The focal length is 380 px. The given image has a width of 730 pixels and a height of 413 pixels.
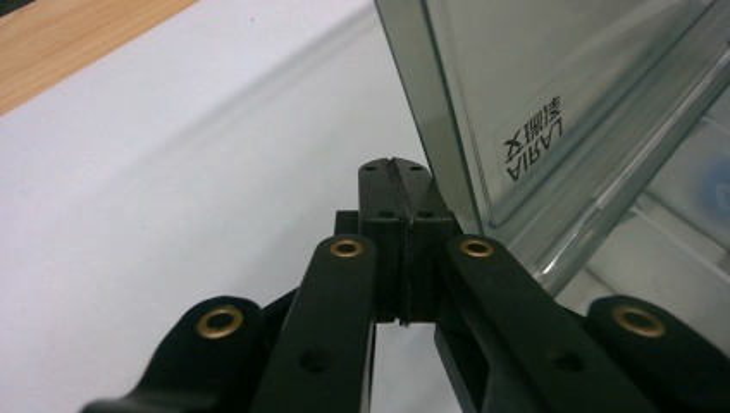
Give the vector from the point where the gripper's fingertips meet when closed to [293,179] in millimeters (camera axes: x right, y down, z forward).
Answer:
(-36, -7, 56)

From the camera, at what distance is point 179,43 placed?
0.196m

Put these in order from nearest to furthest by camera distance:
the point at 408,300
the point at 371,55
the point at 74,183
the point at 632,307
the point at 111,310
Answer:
the point at 632,307 < the point at 408,300 < the point at 111,310 < the point at 74,183 < the point at 371,55

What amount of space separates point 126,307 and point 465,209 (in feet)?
0.426

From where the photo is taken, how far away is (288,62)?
0.191 m

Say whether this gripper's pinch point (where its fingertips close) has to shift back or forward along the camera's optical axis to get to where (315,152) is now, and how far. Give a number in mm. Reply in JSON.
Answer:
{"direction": "forward", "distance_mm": 62}

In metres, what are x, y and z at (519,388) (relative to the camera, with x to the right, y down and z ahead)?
(0.021, 0.025, 0.051)

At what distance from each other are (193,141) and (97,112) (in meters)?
0.052

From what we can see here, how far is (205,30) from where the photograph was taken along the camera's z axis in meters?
0.199

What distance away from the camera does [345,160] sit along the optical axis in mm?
168

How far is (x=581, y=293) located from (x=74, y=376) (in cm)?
18.9

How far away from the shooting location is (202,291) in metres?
0.144

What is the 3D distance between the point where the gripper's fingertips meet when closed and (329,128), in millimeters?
77

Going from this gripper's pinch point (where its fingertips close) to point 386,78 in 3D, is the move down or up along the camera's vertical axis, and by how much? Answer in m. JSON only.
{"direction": "up", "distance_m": 0.060}

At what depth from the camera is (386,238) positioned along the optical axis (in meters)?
0.087

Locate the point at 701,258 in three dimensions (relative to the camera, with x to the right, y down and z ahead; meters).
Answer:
(0.136, 0.021, 0.150)

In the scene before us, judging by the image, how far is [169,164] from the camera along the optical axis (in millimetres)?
167

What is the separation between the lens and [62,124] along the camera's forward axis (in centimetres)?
17.5

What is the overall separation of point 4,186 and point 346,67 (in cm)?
16.2

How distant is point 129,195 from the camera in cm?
16.0

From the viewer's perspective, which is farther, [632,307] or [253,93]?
[253,93]

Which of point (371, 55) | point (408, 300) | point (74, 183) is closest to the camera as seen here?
point (408, 300)

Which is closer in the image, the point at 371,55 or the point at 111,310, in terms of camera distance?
the point at 111,310

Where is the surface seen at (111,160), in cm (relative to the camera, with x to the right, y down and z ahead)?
(-11.4, -2.1, 16.7)

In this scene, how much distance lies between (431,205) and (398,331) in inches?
2.62

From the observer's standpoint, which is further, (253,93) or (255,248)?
(253,93)

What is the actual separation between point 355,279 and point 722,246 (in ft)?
0.555
